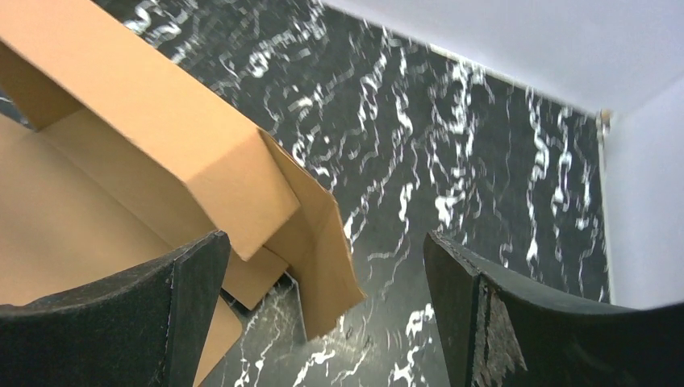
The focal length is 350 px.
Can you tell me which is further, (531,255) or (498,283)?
(531,255)

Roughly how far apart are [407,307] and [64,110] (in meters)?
0.433

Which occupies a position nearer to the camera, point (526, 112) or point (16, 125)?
point (16, 125)

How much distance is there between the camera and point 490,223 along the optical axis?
449 mm

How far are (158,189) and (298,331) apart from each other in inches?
8.27

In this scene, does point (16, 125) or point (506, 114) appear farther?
point (506, 114)

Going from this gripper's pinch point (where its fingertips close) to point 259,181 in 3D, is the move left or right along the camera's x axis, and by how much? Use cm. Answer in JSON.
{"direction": "left", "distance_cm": 4.3}

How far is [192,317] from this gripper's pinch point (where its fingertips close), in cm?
5.9

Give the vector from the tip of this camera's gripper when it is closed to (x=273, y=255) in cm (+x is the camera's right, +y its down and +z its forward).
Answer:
(-6.1, 4.0, 19.6)

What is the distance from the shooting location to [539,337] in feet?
0.213

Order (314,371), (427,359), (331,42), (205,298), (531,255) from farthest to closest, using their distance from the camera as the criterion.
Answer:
(331,42) → (531,255) → (427,359) → (314,371) → (205,298)

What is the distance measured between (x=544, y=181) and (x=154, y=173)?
0.511 metres

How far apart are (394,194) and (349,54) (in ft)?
0.784

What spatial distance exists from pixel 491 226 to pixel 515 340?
404mm

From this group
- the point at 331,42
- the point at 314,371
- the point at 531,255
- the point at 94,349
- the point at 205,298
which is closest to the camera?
the point at 94,349

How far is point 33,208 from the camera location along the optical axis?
1.105 feet

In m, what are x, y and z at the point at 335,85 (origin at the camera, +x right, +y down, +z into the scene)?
(-0.010, -0.158, 0.496)

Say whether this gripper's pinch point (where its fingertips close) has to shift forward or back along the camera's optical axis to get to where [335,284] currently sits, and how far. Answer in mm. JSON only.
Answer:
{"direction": "forward", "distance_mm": 77}

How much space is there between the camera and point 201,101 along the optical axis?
0.214 meters

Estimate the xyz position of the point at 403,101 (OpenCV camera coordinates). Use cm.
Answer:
(8.9, -14.0, 51.1)

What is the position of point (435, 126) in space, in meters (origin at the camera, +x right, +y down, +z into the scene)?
(0.133, -0.101, 0.502)

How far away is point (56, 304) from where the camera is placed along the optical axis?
0.229 ft

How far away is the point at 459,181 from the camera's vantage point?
1.535 ft

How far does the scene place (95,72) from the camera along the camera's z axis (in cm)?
20.7

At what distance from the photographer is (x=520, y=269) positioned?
42.8cm

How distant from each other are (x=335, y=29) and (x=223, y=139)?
419mm

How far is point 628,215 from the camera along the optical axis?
0.503 metres
